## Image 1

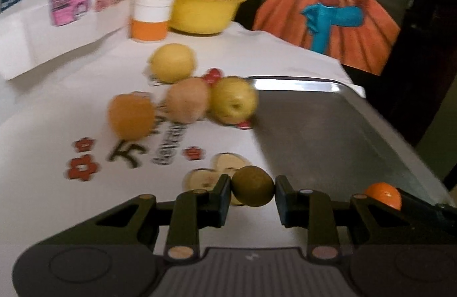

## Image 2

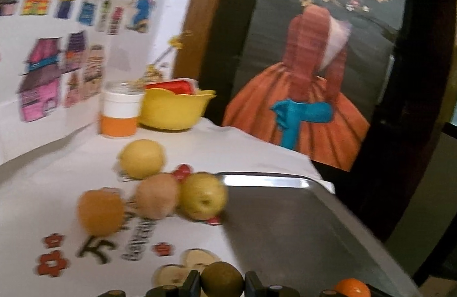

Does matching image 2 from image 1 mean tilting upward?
yes
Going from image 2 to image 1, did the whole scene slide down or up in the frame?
up
